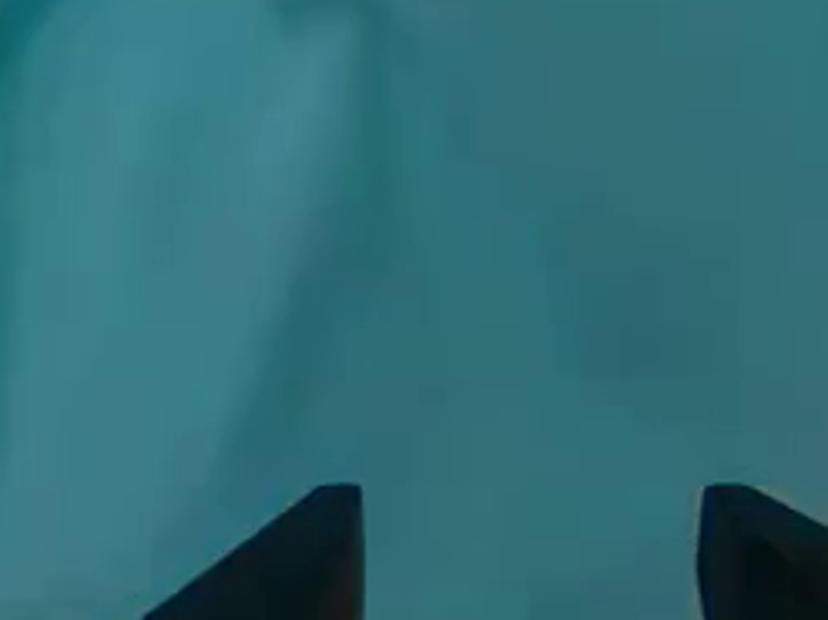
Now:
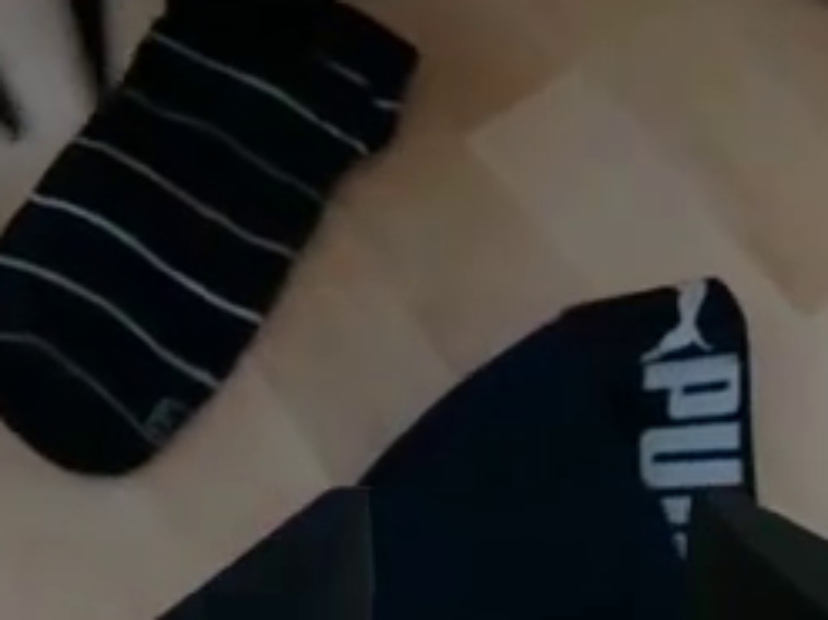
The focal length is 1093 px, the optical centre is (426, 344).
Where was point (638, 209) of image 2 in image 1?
out of view
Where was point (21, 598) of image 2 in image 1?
out of view
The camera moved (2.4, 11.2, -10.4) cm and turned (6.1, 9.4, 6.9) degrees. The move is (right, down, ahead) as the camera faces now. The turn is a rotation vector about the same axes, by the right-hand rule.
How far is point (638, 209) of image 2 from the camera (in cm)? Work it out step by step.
Same point in image 1: out of view, so can't triangulate
Depth by eye ≈ 30.9 cm
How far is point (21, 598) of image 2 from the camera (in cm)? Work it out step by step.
Same point in image 1: out of view, so can't triangulate
Depth by eye ≈ 28.4 cm
